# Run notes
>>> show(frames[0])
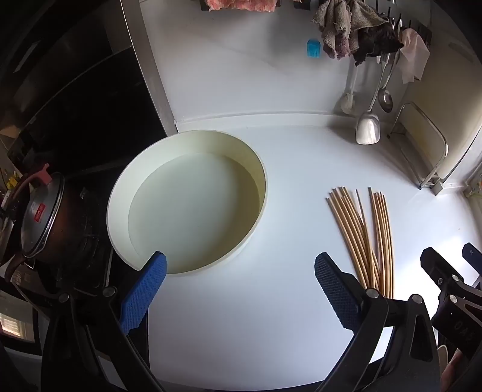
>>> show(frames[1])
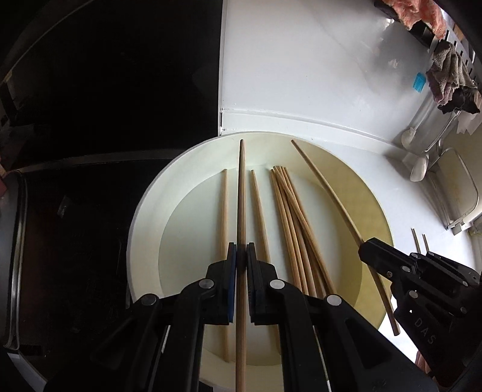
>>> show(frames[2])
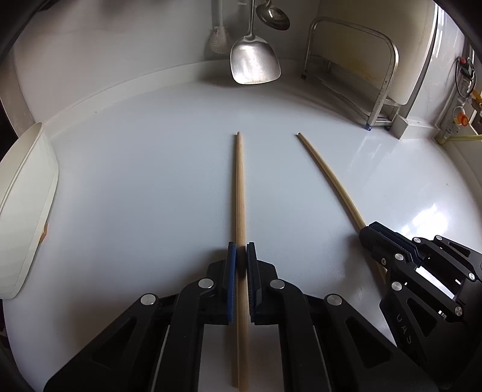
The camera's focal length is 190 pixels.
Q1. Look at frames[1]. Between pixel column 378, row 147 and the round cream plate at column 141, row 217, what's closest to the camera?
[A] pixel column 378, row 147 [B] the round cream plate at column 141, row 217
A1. B

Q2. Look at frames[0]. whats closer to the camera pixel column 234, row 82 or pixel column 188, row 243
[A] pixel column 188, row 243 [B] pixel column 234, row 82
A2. A

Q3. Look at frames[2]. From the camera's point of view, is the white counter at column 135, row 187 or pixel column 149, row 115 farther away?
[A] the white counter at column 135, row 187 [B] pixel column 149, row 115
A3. B

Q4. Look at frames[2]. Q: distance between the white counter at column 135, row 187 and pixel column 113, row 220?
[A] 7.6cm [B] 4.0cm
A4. B

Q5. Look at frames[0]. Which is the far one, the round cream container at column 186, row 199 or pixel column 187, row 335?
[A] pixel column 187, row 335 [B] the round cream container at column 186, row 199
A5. B

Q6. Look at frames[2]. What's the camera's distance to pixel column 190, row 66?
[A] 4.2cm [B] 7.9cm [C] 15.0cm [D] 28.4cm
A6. D

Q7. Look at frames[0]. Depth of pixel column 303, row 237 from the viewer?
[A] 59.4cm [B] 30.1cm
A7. B

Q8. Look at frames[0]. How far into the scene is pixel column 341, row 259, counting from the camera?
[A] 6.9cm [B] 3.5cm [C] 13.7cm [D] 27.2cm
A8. D

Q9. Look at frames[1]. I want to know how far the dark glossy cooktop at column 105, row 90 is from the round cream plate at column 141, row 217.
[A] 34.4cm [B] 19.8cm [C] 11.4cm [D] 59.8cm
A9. B

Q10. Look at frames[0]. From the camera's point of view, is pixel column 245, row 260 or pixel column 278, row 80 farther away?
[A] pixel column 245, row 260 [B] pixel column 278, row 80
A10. B

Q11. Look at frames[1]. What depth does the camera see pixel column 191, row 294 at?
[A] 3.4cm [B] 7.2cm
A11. B

